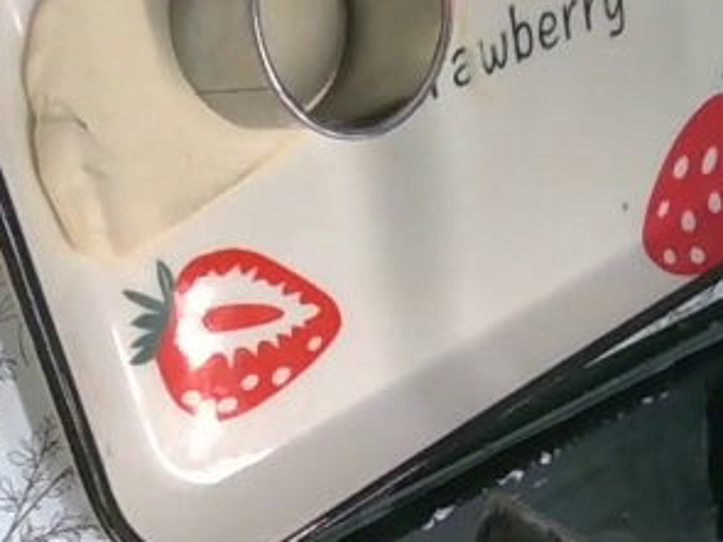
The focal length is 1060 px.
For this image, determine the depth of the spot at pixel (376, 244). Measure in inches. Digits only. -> 12.3
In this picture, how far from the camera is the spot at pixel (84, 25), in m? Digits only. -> 0.242
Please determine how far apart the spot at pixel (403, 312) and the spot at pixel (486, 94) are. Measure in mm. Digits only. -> 70
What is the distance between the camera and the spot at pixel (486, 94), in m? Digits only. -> 0.334
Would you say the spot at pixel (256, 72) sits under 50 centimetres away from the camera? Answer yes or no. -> Yes
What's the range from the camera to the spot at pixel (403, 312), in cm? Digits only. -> 32.4
